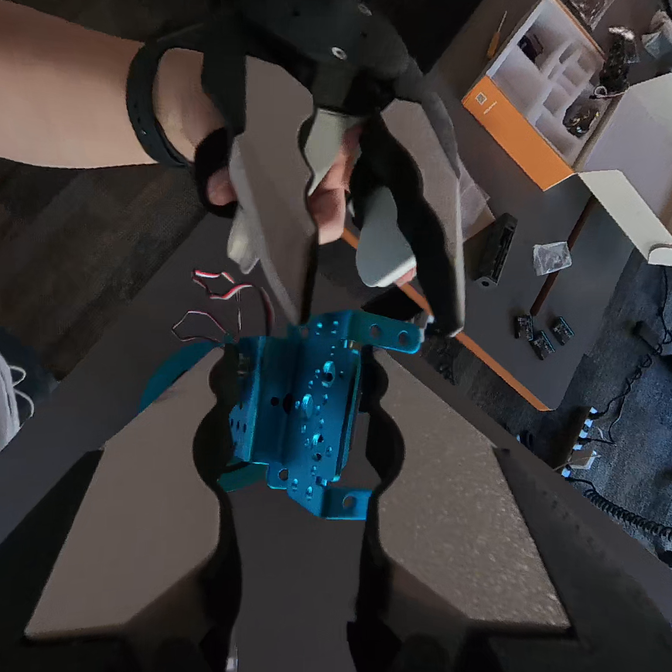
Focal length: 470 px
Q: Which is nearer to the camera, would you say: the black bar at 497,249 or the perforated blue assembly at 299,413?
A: perforated blue assembly
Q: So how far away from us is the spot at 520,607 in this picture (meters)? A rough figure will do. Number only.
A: 0.06
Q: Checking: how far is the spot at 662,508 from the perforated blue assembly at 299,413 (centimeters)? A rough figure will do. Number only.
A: 256
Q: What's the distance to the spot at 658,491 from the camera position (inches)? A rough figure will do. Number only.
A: 84
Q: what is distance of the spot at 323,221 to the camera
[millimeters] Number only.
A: 234
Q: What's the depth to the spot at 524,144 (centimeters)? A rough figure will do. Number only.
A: 114
